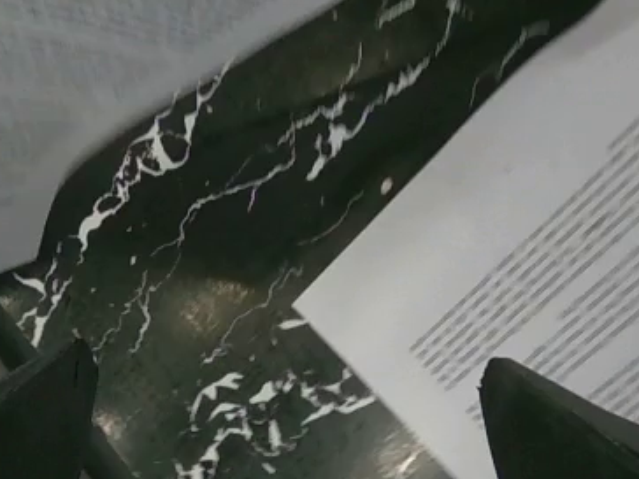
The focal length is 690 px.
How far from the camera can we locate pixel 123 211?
339mm

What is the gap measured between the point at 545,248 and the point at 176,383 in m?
0.183

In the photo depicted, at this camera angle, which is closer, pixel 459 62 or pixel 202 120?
pixel 459 62

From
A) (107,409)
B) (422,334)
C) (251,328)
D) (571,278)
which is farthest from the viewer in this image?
(107,409)

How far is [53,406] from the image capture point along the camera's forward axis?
121mm

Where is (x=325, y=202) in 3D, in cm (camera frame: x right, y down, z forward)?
(0.2, -1.6, 30.2)

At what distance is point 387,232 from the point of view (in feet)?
0.957

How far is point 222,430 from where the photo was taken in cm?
32.6

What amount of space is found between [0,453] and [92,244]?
259 mm

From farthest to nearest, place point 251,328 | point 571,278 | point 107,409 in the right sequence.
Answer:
point 107,409
point 251,328
point 571,278

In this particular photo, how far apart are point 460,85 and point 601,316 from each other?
0.346ft

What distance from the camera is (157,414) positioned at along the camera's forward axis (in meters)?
0.338

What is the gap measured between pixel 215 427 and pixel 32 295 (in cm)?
12.6

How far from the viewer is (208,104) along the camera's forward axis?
1.050ft

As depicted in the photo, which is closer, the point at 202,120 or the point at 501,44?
the point at 501,44

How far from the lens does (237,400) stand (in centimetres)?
32.2

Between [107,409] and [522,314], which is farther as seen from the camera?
[107,409]

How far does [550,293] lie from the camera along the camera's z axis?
0.270 m

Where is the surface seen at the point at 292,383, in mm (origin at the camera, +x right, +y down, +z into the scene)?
(-13, 66, 312)

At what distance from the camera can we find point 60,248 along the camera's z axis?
0.354m

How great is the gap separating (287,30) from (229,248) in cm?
10.0

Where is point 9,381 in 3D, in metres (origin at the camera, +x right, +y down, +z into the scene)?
(-0.055, 0.025, 0.118)

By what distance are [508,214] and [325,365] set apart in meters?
0.102
